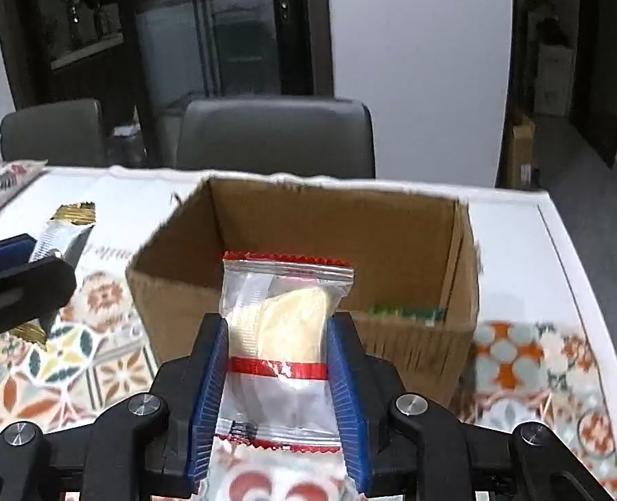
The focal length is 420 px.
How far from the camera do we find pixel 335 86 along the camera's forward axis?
1363 mm

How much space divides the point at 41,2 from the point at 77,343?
2.83m

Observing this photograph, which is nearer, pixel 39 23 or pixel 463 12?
pixel 463 12

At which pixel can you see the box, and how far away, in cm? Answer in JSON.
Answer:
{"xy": [407, 343], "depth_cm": 23.7}

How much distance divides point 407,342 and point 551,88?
3540 mm

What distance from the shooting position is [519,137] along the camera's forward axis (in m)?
1.33

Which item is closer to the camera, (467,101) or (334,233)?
(334,233)

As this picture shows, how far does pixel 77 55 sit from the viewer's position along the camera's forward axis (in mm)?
2011

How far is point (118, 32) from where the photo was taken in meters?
2.81

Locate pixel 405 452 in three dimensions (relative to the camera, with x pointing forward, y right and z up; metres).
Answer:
(0.072, 0.019, -0.038)

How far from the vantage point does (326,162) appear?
0.73m

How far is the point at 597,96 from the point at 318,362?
10.821 ft

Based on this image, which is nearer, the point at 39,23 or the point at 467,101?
the point at 467,101

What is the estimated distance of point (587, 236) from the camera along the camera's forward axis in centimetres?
170.6

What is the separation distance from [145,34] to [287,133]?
3.804ft

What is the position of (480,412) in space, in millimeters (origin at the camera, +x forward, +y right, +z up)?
(338, 155, -147)

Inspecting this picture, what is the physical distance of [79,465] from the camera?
6.2 centimetres

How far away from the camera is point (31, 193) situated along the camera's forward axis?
72.7 cm
